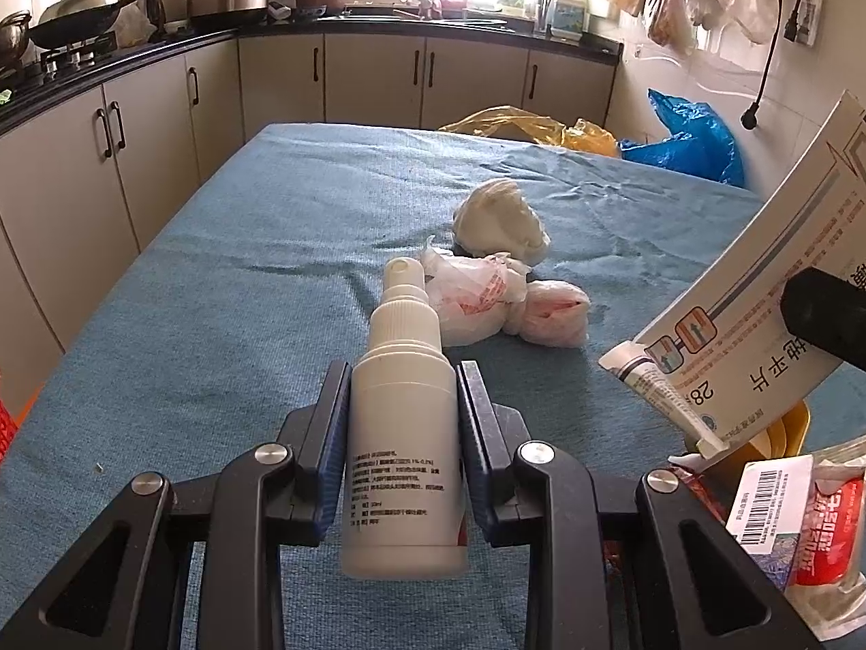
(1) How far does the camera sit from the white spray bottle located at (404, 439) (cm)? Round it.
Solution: ~9 centimeters
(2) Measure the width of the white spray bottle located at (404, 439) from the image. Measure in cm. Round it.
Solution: ~3 centimeters
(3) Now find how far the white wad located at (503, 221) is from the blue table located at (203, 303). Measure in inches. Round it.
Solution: ~7 inches
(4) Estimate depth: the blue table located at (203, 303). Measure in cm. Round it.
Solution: ~22 centimeters
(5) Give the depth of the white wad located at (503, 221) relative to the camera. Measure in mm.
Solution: ~241 millimeters
